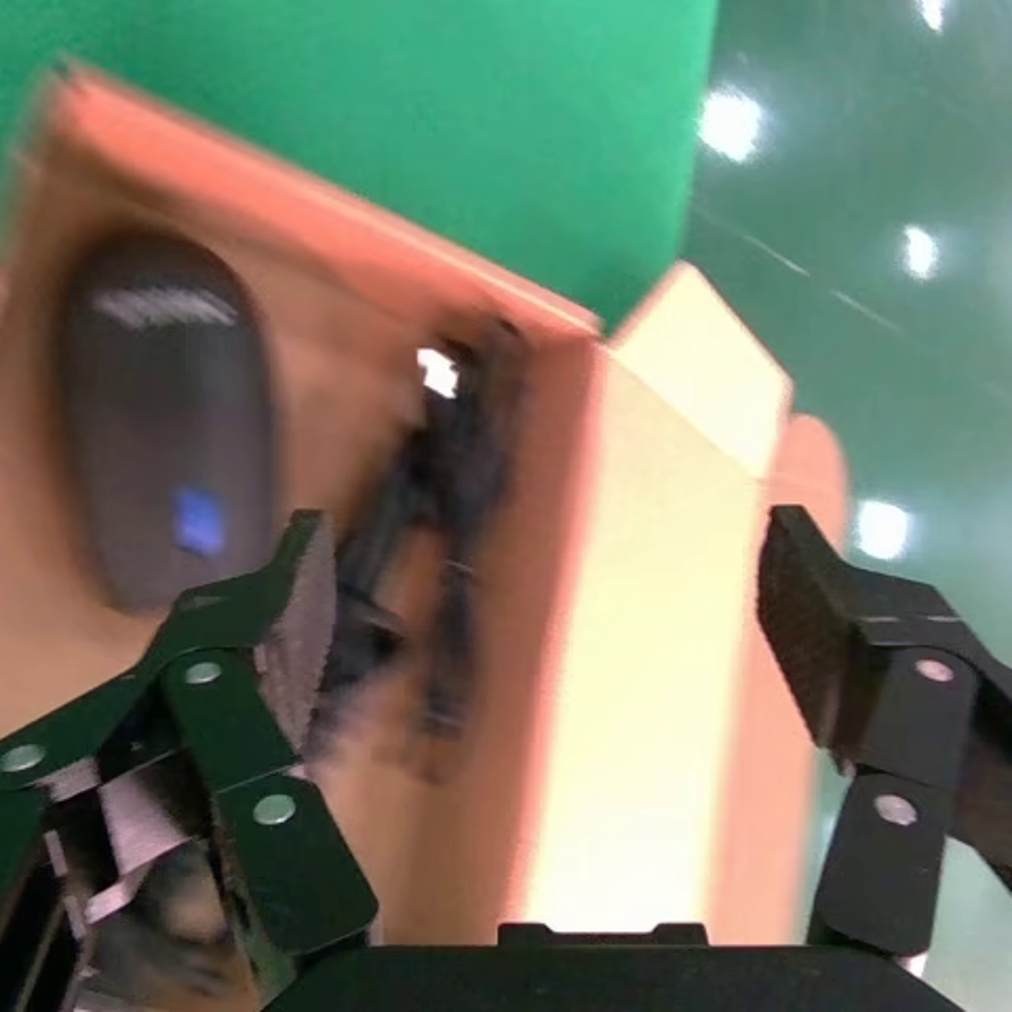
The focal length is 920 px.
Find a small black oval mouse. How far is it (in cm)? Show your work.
Pixel: (163, 342)
Edges: (65, 430), (272, 406)
Span in the image = √((272 − 65)² + (430 − 406)²) = 208 px
Real span ≈ 5.5 cm
Distance = focal length × real span ÷ span in the image = 920 × 5.5 ÷ 208 = 24.3 cm
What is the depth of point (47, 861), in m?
0.09
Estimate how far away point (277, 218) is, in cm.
27.3
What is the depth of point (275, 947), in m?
0.07
